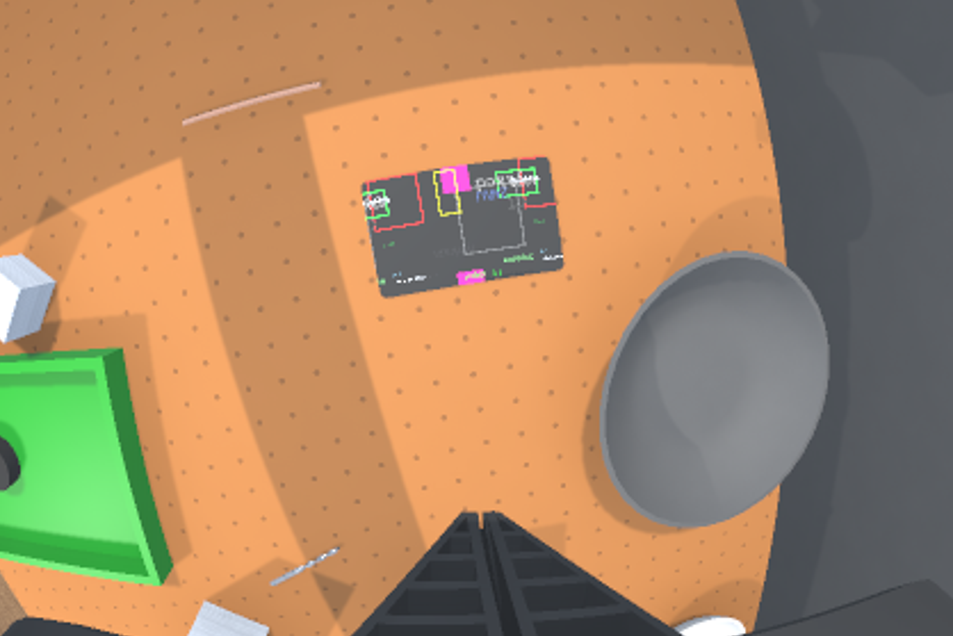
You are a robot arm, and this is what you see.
**would 5 cm of forward travel leave the gripper short of the driver bit @ x=251, y=101**
Yes

**to point at the driver bit @ x=251, y=101 how must the gripper move in left right and up down**
9.2 cm left / 13.0 cm up

**Tell me how to nudge the arm so it's aiming right at the cube @ x=12, y=297.**
21.6 cm left / 5.1 cm up

**How far must the arm move sideways so the gripper is aligned with the tray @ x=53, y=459?**
23.8 cm left

